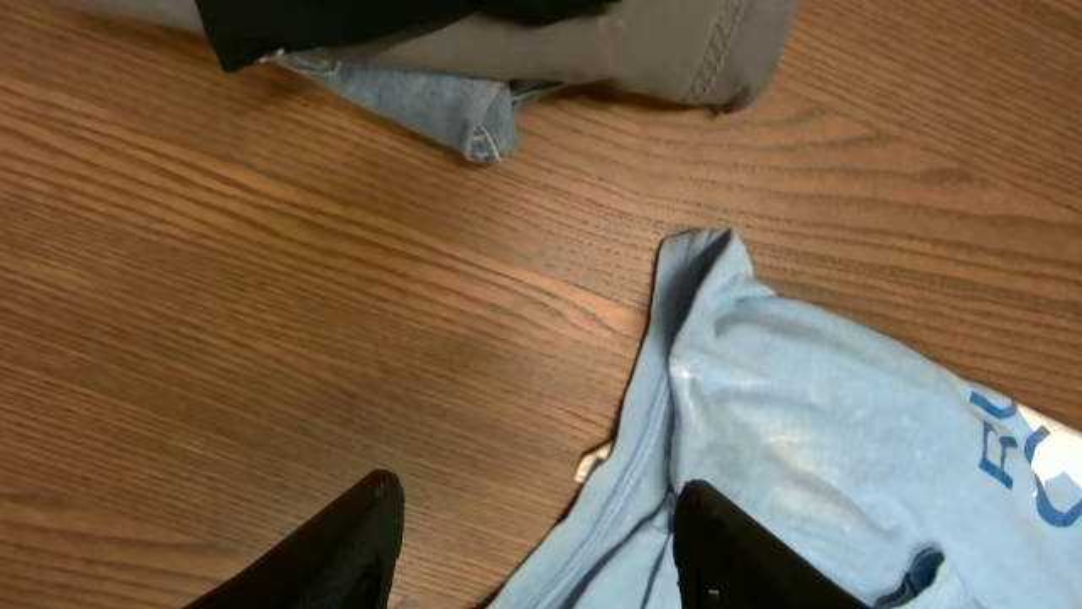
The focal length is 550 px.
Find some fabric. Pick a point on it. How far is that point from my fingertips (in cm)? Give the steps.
Where the fingertips would meet: at (538, 500), depth ≈ 9.5 cm
Fabric: at (688, 51), depth ≈ 21.0 cm
Forward = object depth − fingertip depth = 21.0 − 9.5 = 11.5 cm
Right of the fingertips ≈ 5.7 cm
Down from the fingertips ≈ -13.1 cm
Distance = √(forward² + right² + down²) = √(11.5² + 5.7² + (-13.1)²) = 18.3 cm
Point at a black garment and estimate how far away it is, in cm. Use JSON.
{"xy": [254, 27], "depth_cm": 16.2}
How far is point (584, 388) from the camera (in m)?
0.257
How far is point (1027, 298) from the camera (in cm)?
27.9
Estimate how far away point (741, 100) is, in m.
0.233
